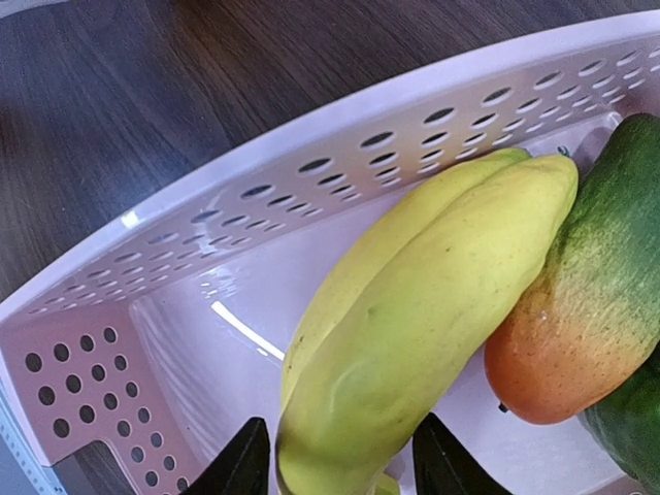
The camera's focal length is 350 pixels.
In the picture, is moving to the basket at (x=142, y=345) from the centre a move away from or towards the right edge? Away from
Which direction of camera yaw, left or right, would take the basket at (x=142, y=345) farther from the middle of the image? Right
